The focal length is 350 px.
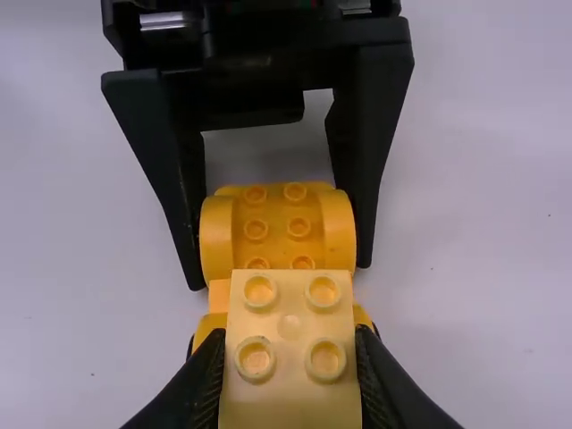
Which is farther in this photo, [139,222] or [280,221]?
[139,222]

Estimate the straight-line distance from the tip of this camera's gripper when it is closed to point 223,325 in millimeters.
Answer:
26

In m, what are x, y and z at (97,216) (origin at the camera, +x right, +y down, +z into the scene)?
(-0.089, -0.001, 0.163)

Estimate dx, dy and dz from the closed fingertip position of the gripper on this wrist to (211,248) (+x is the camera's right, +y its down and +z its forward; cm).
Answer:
(-2.7, -2.4, 2.7)

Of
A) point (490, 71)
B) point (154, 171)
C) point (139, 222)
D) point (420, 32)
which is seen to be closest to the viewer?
point (154, 171)

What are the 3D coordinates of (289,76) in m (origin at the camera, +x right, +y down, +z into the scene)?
(0.001, -0.050, 0.122)

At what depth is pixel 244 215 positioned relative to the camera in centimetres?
13.2

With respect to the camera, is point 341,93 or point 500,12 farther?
point 500,12

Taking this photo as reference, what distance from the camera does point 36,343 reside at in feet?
0.44

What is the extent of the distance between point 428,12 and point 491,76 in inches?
2.87

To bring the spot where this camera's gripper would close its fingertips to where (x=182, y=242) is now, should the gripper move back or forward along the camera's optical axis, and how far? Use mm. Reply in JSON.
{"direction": "forward", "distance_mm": 32}

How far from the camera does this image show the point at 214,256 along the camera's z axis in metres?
0.12

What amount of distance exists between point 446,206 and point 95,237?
0.16 m

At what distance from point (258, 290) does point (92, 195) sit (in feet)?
0.39

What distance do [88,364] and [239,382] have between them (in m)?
0.08

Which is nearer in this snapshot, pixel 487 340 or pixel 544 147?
pixel 487 340

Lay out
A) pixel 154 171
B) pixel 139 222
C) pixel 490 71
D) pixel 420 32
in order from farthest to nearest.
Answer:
pixel 420 32 > pixel 490 71 > pixel 139 222 > pixel 154 171

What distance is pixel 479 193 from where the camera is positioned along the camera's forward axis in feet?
0.54

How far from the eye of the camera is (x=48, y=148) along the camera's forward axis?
186mm

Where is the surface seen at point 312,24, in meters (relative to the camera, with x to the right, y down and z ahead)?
(0.008, -0.058, 0.104)

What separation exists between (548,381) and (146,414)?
5.39 inches

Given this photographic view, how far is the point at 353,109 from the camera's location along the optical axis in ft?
0.39

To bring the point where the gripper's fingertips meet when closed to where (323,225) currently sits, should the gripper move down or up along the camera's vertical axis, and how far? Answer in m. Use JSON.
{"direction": "up", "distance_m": 0.032}

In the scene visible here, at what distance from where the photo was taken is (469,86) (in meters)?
0.20

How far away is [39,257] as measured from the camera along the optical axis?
0.501 ft

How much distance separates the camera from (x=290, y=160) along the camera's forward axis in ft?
0.59

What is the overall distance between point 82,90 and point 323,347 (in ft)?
0.69
